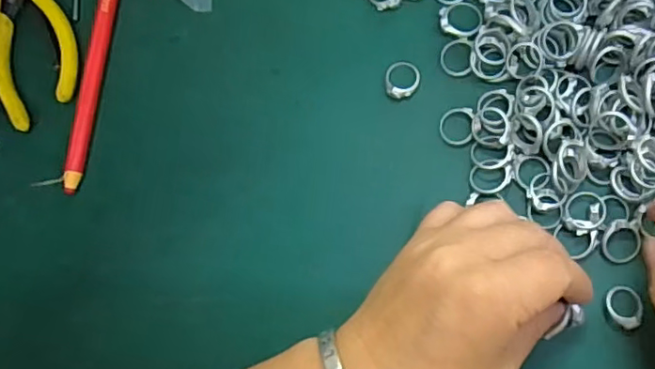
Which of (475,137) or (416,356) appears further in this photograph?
(475,137)

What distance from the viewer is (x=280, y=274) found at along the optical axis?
0.324 m

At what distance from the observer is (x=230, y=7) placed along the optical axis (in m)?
0.355

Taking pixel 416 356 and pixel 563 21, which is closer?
pixel 416 356

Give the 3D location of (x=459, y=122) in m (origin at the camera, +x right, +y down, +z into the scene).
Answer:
(0.071, -0.033, 0.306)

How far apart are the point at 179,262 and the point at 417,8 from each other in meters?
0.192

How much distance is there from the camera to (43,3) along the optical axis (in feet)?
1.218

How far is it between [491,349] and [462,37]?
176 mm

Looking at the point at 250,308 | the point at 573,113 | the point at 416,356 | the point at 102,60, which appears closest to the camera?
the point at 416,356

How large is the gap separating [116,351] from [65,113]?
0.448 feet

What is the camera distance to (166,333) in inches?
13.01

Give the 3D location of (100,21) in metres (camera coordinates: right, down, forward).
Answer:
(-0.123, -0.090, 0.363)

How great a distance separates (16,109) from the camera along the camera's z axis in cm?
36.3

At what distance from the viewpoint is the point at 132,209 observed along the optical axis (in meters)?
0.346

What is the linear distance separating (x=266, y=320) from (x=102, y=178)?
122 millimetres

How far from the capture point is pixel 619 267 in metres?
0.272

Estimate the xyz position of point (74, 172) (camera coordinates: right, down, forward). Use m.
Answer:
(-0.133, -0.005, 0.347)

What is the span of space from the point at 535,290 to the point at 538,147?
0.319 feet

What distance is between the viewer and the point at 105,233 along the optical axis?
344mm

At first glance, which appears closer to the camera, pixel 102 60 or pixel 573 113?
pixel 573 113

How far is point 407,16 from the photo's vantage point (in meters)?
0.329

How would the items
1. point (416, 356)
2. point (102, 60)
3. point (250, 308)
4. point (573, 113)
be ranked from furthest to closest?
point (102, 60)
point (250, 308)
point (573, 113)
point (416, 356)

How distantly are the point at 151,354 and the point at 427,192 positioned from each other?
172mm
